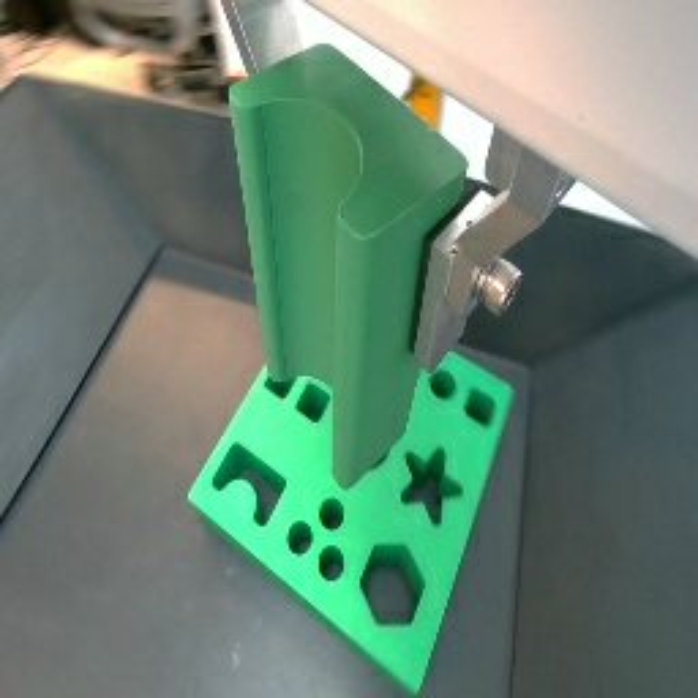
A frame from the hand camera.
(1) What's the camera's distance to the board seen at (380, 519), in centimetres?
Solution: Roughly 37.4 cm.
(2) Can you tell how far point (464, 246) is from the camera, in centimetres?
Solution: Roughly 10.7 cm.
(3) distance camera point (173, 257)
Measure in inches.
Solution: Roughly 22.7 in.
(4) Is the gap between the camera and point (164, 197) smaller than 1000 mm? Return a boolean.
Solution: True
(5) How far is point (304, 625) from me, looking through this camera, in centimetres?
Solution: Roughly 38.3 cm.
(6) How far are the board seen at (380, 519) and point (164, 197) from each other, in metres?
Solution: Roughly 0.404 m.
